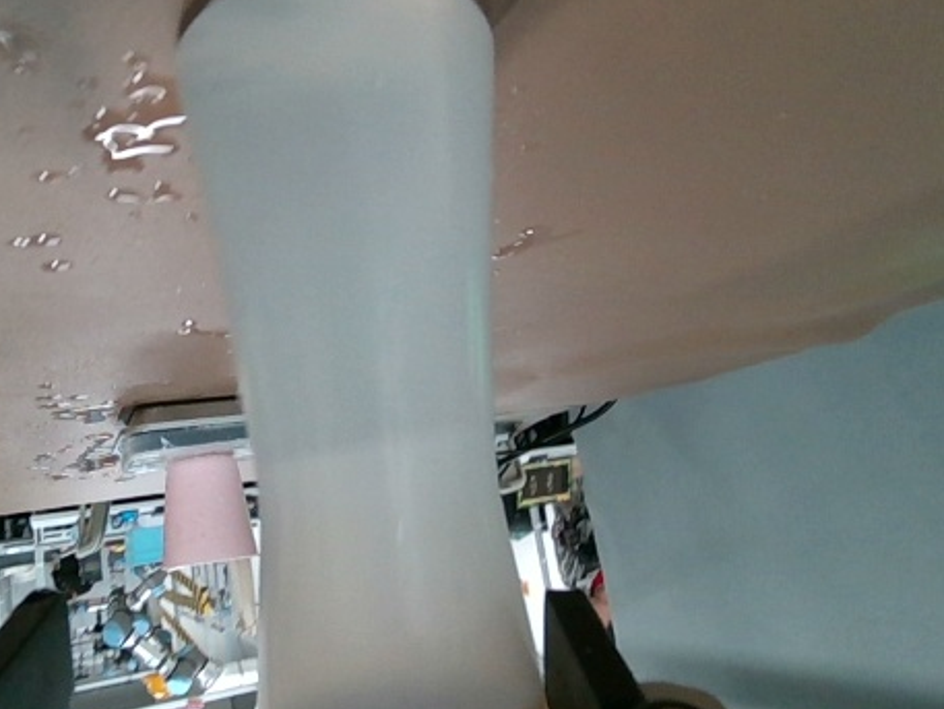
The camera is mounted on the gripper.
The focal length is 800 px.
Input: Which direction, left or right, aligns the end effector with the bottle near (358, 327)?
Options: left | right
Output: right
